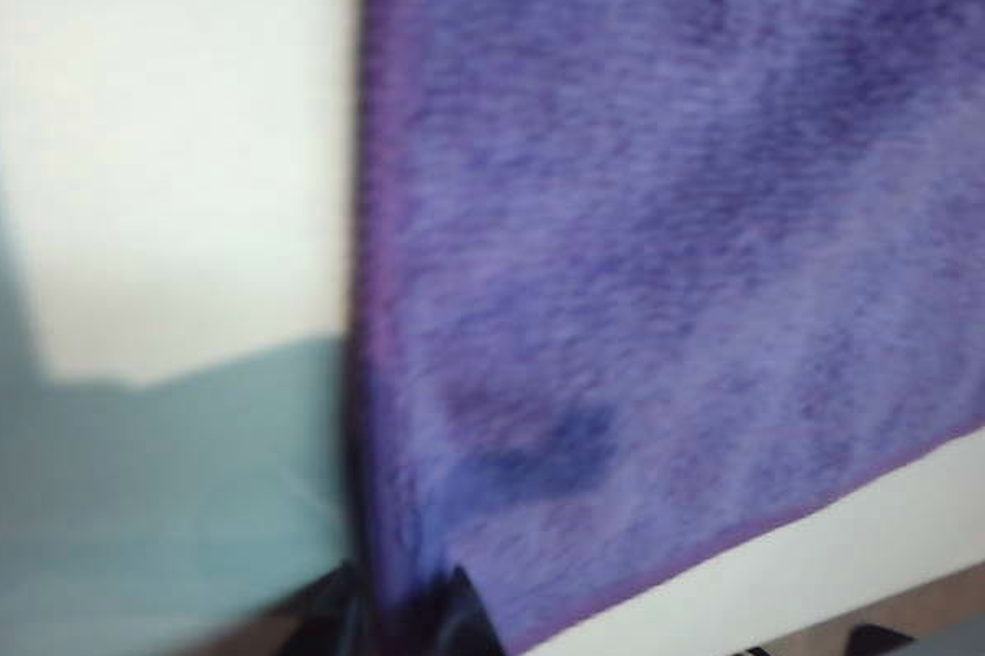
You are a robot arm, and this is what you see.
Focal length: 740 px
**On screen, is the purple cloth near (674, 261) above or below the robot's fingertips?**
above

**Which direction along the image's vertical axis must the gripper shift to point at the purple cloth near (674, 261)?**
up

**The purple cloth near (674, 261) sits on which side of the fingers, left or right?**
right

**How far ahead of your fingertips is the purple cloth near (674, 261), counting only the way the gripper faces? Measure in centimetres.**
3.1 cm

